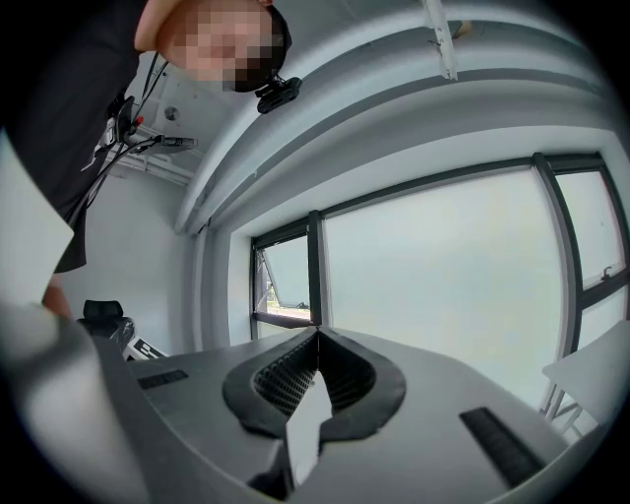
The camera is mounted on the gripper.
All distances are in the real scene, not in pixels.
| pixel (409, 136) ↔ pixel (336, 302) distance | 107cm. |
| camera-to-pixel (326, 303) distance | 101cm. |
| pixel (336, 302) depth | 102cm. |
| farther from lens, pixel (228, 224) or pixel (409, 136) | Pixel (228, 224). |
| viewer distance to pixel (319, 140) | 75cm. |
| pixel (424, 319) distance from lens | 68cm. |
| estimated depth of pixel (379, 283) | 87cm. |
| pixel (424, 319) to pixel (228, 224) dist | 192cm. |
